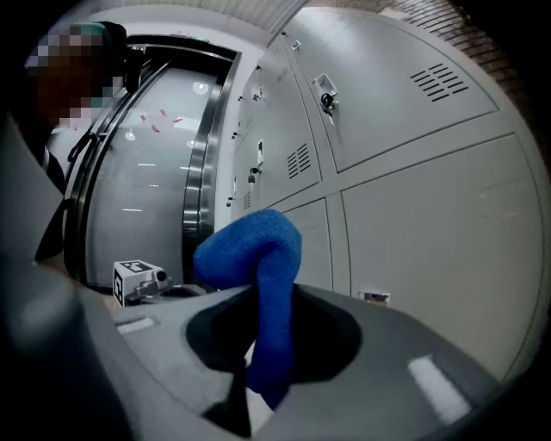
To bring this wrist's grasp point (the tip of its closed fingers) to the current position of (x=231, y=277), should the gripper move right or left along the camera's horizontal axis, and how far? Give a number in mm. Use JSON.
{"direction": "left", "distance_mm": 27}

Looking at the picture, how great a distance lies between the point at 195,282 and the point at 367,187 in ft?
2.869

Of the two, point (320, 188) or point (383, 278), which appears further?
point (320, 188)

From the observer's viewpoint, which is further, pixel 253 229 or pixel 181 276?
pixel 181 276

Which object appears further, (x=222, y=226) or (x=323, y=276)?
(x=222, y=226)

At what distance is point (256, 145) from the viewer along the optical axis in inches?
18.93

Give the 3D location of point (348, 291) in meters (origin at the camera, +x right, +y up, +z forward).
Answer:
(0.108, -0.109, 0.166)

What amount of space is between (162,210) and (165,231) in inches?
5.29

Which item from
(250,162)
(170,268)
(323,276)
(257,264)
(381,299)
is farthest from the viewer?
(170,268)

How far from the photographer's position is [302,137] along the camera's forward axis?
0.266 meters

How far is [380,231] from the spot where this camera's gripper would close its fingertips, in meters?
0.149

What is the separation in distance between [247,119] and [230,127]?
25.4 cm

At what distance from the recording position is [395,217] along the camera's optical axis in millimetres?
125

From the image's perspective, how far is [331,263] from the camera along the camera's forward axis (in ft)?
0.642

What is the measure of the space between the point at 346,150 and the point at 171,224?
901 mm

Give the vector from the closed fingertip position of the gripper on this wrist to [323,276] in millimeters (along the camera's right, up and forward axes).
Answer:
(87, -44, 99)

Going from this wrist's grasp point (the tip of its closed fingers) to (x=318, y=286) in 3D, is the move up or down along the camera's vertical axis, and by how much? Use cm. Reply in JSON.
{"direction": "down", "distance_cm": 6.6}

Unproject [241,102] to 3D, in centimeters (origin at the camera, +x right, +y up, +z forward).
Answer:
(-29.2, 97.7, 84.6)

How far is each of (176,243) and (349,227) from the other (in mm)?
856

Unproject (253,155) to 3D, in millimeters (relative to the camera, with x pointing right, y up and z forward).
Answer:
(-93, 259, 491)

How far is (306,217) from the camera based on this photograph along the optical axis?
0.249m

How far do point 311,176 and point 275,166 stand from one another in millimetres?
146

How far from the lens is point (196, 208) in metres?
0.690

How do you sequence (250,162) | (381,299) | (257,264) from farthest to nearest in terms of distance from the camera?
1. (250,162)
2. (381,299)
3. (257,264)

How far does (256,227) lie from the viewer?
3.75 inches

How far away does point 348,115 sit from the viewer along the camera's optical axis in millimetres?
173

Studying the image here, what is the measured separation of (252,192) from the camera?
0.468m
